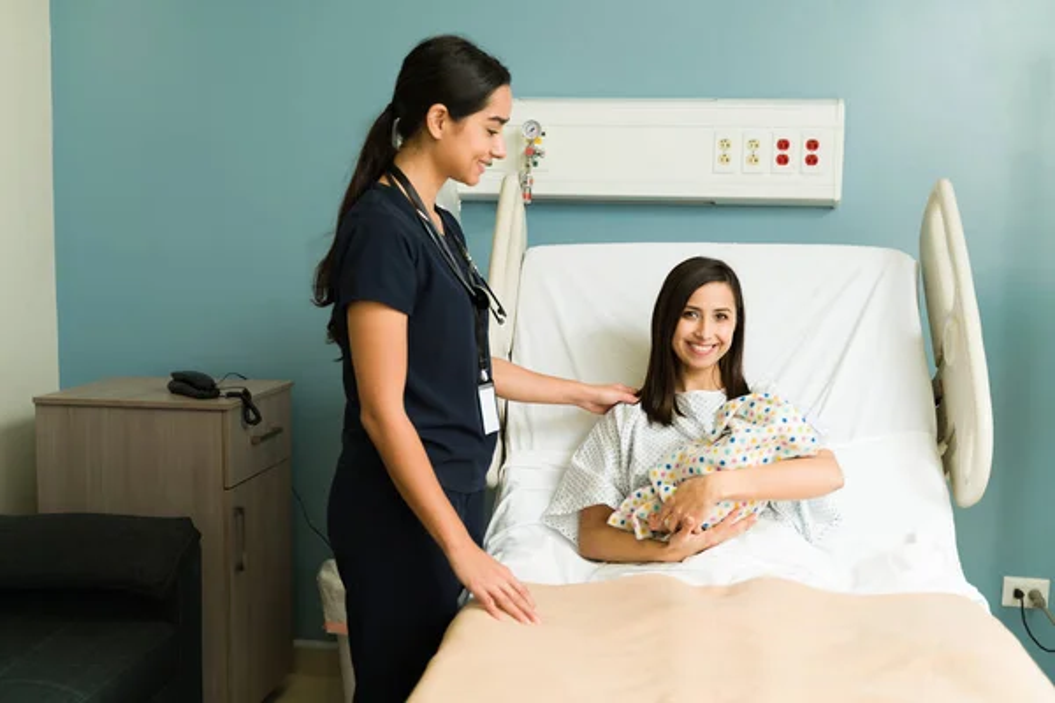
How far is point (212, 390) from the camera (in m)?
2.422
